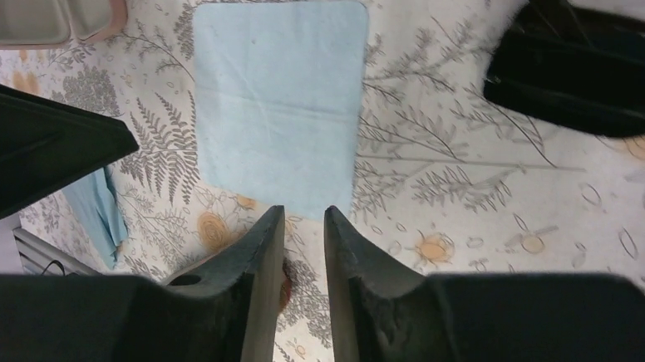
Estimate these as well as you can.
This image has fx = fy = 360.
1. Depth of the light-blue cloth located at (278, 51) from the viewer (millimeters)? Leave out the unit.
226
2. How far does the hand need to go straight ahead to be even with the pink case located at (36, 6) (millimeters)? Leave out the unit.
232
3. Side offset from my fingertips to the light-blue cloth located at (278, 51) (millimeters)?
left 16
4. Relative to the hand, does the pink case located at (36, 6) fall on the left or right?
left
